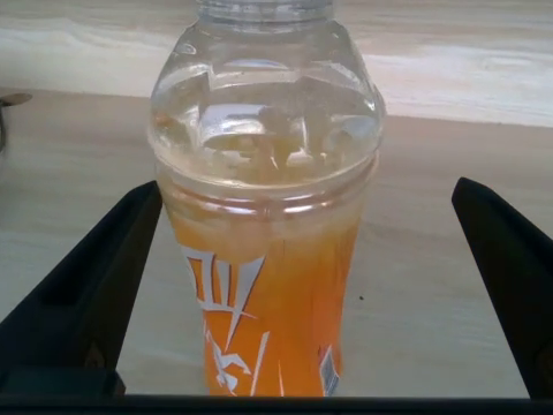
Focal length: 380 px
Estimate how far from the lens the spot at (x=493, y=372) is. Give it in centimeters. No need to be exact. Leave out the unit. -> 22
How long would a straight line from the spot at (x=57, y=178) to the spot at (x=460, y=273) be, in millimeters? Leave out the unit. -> 380
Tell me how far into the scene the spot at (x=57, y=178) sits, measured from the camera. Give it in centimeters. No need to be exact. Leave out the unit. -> 38
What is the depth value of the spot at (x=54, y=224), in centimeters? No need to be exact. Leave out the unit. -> 33
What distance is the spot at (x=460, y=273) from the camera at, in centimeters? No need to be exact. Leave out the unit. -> 28
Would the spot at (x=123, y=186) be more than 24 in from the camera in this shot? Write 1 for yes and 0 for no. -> 0
